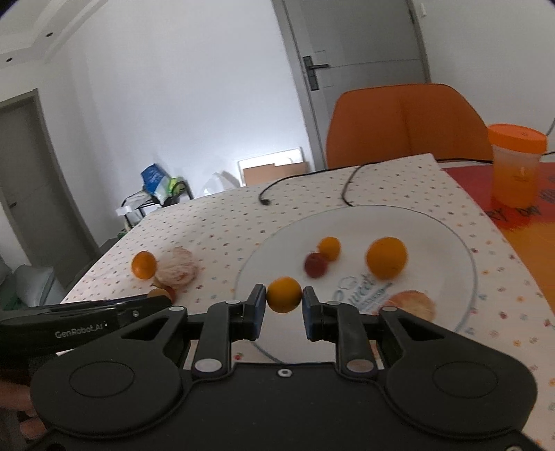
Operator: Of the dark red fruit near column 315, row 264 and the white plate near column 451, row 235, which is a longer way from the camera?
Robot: The dark red fruit
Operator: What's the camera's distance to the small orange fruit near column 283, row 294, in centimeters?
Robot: 12.5 cm
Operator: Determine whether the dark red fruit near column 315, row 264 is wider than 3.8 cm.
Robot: No
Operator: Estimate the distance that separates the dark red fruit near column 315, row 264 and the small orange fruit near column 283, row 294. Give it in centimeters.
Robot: 13.3 cm
